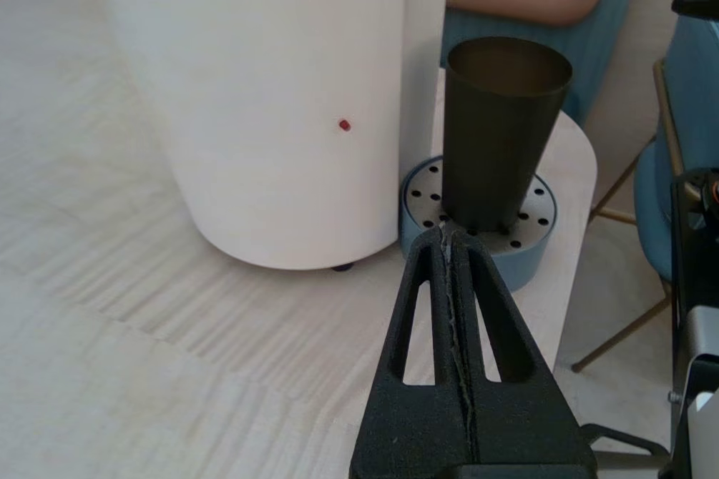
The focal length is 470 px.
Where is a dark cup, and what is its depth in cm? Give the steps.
Pixel: (509, 73)
Edge pixels: (493, 229), (512, 38)
Apparent size = √((512 - 493)² + (229 - 38)²) = 192 px
True size ≈ 12.6 cm
Distance = focal length · true size / apparent size = 470 · 12.6 / 192 = 30.8 cm
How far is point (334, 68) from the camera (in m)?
0.24
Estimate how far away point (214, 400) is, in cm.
29.7
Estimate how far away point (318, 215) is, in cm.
31.3
